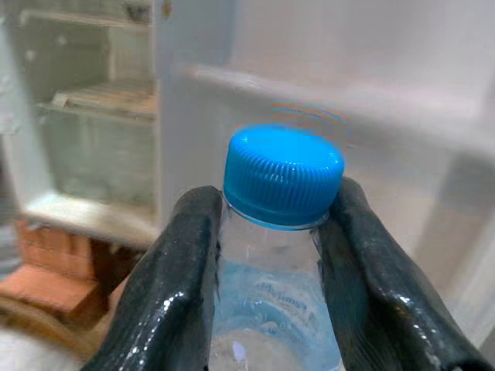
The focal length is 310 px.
width (the ridged bright blue cap at x=283, y=175) (cm) ... 2.8
the ridged bright blue cap at x=283, y=175 depth estimate (cm) ... 6.8
